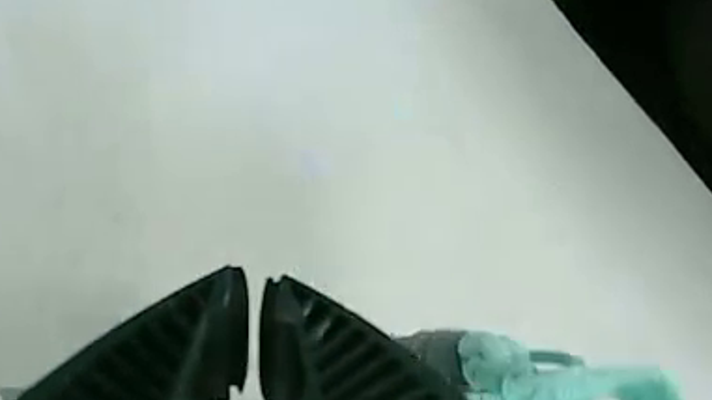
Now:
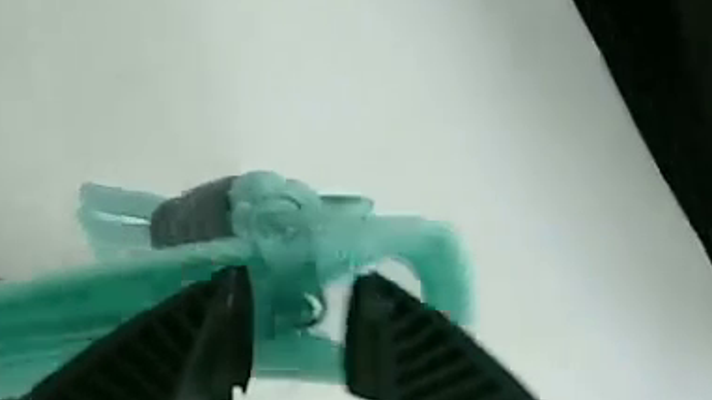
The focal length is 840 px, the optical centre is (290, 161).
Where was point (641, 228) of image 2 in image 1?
out of view
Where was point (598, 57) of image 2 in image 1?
[677, 167]
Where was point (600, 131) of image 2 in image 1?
[694, 236]
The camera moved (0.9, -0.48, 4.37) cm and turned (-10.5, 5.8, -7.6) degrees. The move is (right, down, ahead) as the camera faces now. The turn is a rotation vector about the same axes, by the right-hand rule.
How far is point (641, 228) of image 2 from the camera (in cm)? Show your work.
In image 1: out of view, so can't triangulate
Depth ≈ 44.8 cm
